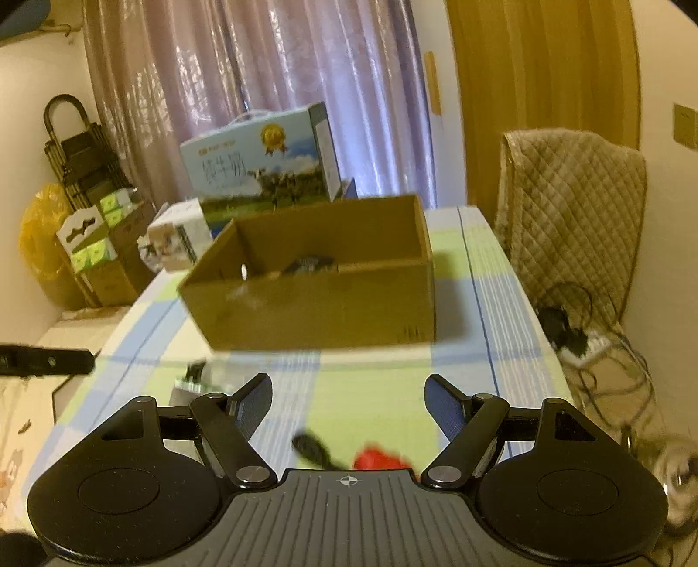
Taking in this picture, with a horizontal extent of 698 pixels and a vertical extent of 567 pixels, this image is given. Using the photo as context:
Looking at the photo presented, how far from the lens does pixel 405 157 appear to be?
1.402 meters

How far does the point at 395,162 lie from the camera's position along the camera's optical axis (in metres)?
1.428

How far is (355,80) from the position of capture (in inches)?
48.00

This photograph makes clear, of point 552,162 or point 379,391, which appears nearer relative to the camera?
point 379,391

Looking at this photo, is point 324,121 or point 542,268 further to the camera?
point 542,268

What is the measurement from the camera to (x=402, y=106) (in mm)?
1241

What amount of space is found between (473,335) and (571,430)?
36.2 centimetres

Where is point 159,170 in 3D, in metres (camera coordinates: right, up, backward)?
(-1.129, 0.781, -1.582)

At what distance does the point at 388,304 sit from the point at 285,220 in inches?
10.79

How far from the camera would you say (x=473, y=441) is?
0.224ft

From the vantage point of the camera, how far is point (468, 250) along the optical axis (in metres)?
0.578

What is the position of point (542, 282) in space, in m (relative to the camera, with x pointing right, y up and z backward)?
(0.485, 0.048, -0.718)

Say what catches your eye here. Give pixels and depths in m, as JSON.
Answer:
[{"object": "cardboard box", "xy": [314, 305], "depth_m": 0.389}, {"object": "milk carton", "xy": [262, 157], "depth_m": 0.527}, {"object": "quilted chair cover", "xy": [572, 210], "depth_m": 0.606}]

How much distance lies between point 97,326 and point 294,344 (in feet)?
4.132

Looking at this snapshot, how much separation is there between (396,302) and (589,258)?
63.2 cm

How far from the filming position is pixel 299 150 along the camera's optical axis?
0.512m

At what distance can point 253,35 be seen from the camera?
1091 mm

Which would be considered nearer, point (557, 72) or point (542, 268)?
point (557, 72)
